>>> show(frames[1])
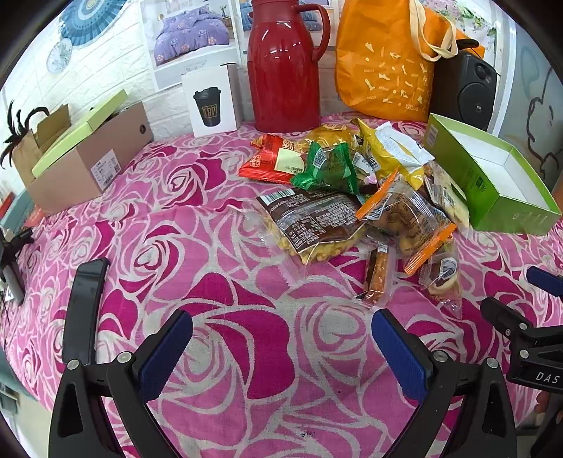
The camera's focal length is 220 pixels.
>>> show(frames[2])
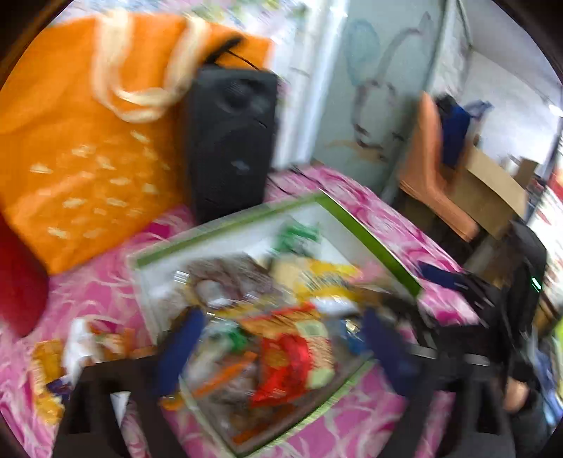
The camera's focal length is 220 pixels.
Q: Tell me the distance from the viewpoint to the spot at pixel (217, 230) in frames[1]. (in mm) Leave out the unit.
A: 219
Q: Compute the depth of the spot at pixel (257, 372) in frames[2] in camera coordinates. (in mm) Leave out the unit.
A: 163
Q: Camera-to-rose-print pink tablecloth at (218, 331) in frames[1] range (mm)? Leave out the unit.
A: 153
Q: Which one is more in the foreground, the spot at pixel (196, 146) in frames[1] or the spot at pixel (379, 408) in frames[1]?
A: spot at pixel (379, 408) in frames[1]
